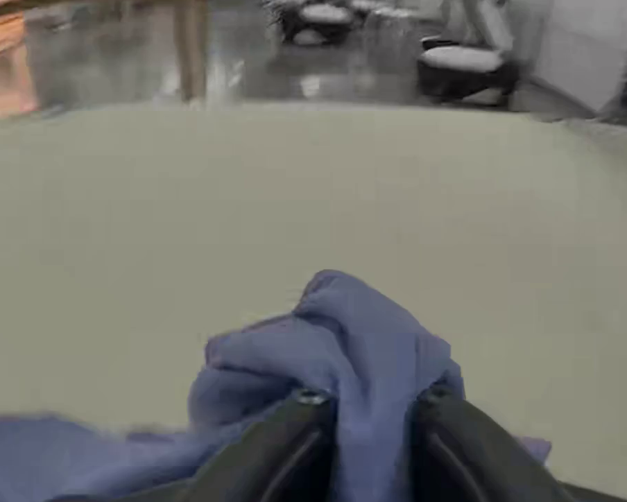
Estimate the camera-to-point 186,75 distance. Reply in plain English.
Depth: 4.9 feet.
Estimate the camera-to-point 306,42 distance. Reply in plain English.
Depth: 10.4 feet.
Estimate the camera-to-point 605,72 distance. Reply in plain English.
Depth: 6.6 feet.
